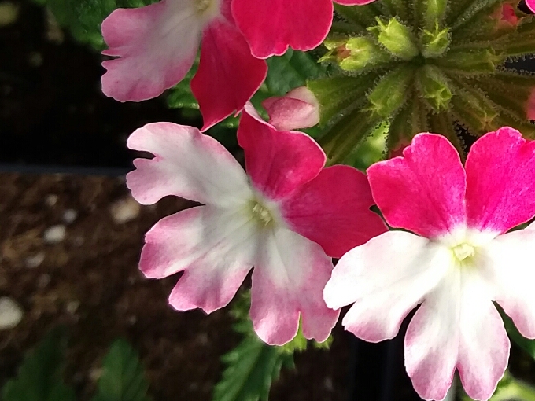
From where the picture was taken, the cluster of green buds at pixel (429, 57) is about 4.9 inches away.
